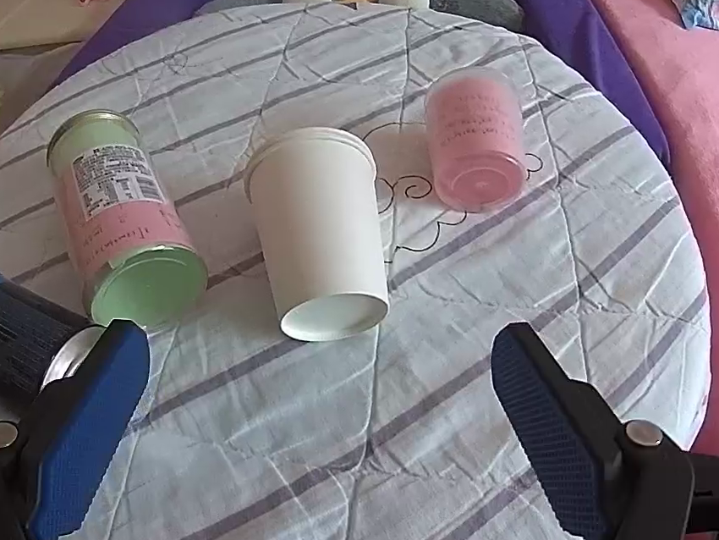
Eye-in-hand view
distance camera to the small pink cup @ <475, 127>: 28.6 centimetres
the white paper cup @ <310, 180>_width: 5.9 centimetres
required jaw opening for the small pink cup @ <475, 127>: 5.6 centimetres
